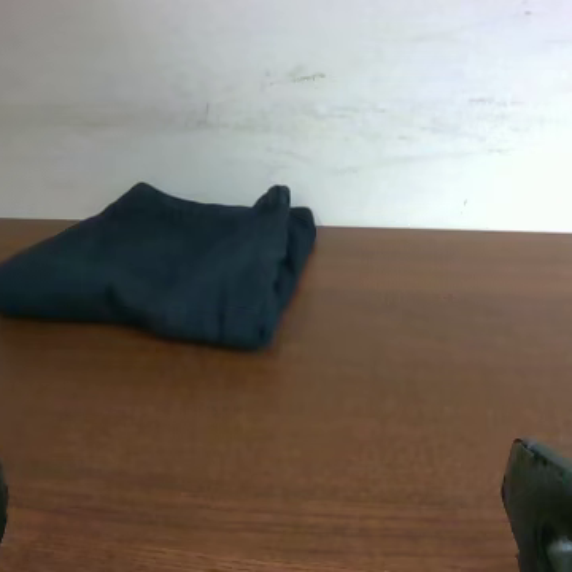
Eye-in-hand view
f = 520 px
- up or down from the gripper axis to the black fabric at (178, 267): down
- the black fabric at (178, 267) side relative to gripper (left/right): left
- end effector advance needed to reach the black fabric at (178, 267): 36.3 cm
